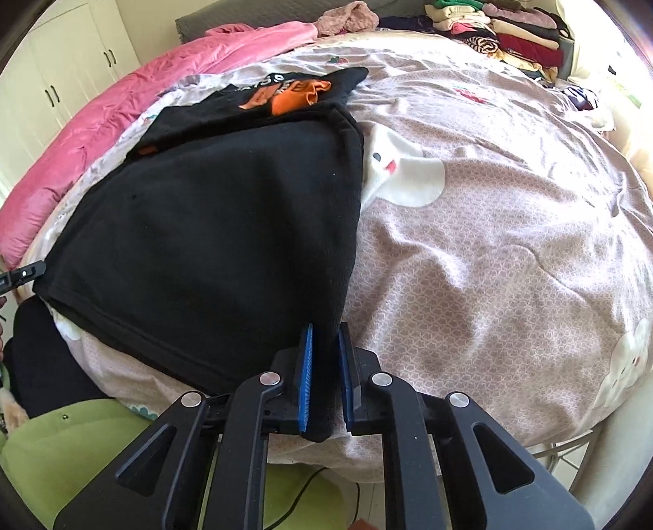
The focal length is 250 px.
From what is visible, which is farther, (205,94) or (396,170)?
(205,94)

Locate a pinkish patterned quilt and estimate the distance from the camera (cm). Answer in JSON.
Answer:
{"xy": [491, 265], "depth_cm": 11.2}

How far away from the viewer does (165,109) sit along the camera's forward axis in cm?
36.0

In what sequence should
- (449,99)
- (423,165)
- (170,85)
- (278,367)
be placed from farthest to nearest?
(170,85)
(449,99)
(423,165)
(278,367)

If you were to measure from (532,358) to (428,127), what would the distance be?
19.8 cm

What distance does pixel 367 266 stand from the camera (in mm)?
136

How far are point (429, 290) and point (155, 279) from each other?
0.18m

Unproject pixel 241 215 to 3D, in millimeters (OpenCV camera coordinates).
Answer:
(-60, -35, 169)

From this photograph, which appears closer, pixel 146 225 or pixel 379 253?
pixel 379 253

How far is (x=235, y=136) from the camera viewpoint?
241mm

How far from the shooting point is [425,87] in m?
0.27

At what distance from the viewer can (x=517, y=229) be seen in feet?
0.40

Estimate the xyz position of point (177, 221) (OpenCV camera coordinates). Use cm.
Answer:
(-12.2, -3.6, 18.0)

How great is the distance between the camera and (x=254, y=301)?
13.8cm

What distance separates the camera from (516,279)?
0.350 feet

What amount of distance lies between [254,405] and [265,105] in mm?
302

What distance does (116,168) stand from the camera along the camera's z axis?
0.947 feet

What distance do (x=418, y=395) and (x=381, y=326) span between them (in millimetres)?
48
